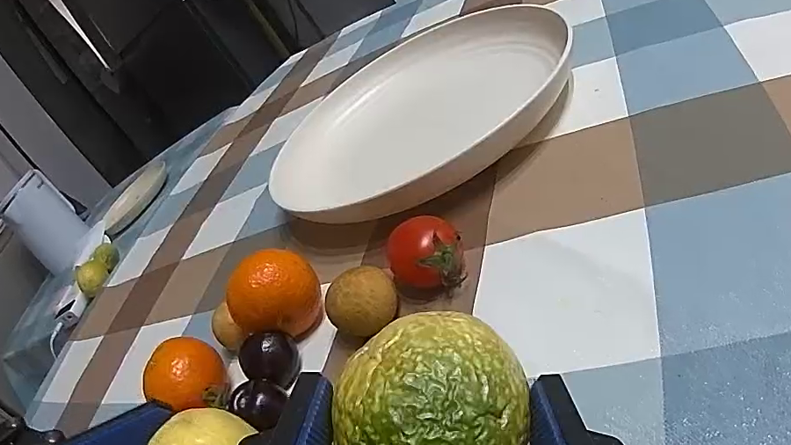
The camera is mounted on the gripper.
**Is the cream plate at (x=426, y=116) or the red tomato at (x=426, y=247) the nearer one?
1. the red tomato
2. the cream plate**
1

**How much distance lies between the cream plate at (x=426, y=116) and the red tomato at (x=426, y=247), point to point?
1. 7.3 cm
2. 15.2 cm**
2

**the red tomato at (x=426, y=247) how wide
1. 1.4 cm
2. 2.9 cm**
2

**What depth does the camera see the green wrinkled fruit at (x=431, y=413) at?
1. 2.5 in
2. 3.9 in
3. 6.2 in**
2

